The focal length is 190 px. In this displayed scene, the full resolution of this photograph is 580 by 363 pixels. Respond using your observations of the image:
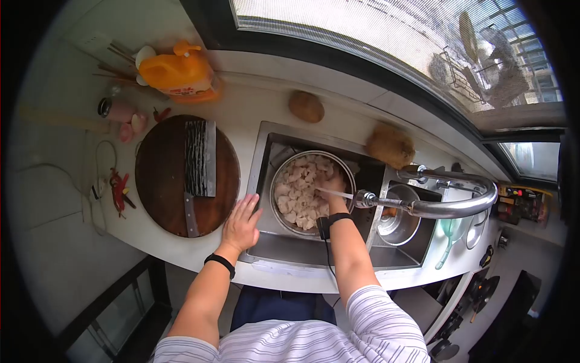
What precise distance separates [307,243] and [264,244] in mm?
180

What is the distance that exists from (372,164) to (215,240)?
2.129 ft

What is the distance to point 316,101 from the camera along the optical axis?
433mm

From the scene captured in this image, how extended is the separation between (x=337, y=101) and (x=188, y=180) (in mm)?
441

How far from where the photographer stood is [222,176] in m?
0.44

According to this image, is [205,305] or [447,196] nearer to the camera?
[205,305]

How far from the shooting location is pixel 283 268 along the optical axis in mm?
522

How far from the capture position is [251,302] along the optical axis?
0.52 meters

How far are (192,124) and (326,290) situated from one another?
0.64 metres

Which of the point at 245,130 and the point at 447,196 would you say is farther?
the point at 447,196

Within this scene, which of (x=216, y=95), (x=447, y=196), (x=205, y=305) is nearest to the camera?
(x=205, y=305)

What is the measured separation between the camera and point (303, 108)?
1.406 ft

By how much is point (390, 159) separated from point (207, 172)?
50.0 cm

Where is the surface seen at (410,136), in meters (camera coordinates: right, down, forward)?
(0.368, -0.126, 0.465)

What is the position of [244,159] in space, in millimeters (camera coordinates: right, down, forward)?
(-119, -51, 486)

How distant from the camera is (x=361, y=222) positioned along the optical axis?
584mm

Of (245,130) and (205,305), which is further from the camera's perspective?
(245,130)

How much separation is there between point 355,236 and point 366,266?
9.2cm

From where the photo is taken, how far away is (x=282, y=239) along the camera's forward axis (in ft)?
2.33

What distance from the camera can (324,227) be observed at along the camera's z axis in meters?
0.53

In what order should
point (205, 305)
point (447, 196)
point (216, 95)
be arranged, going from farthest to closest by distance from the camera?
point (447, 196), point (216, 95), point (205, 305)

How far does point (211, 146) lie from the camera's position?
43.4cm

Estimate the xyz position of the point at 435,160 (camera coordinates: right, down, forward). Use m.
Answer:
(0.542, -0.064, 0.529)
